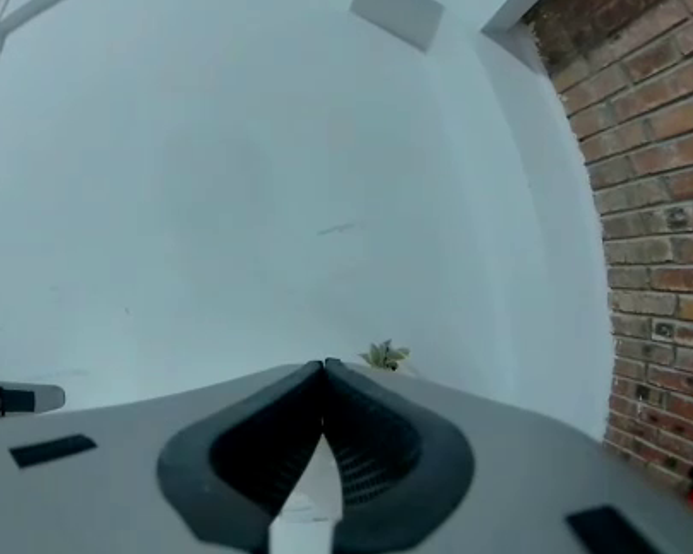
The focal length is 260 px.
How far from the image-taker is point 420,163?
0.530 metres

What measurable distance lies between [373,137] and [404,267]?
11.35 inches

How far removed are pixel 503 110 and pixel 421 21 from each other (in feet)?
0.985

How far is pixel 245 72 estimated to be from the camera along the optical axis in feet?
1.415

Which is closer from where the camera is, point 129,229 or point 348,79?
point 129,229

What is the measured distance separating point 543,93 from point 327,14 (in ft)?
1.833

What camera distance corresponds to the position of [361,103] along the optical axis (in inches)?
19.36

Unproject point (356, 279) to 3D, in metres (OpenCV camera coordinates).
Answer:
(0.021, 0.006, 0.521)

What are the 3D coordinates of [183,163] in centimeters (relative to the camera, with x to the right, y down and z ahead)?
(-32.7, -22.0, 42.8)

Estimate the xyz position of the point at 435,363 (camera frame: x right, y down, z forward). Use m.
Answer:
(0.199, 0.197, 0.572)

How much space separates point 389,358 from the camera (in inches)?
16.99

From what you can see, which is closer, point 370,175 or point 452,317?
point 370,175

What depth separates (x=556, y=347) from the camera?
466mm

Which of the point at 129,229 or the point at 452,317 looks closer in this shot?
the point at 129,229

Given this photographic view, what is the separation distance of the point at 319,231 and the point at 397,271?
18.2 centimetres

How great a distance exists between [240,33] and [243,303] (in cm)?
62.6

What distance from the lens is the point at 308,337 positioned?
511 mm

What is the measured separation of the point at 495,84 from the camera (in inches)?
15.55

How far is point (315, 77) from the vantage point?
465mm

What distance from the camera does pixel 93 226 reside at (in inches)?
15.54

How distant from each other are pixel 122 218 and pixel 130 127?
0.667ft
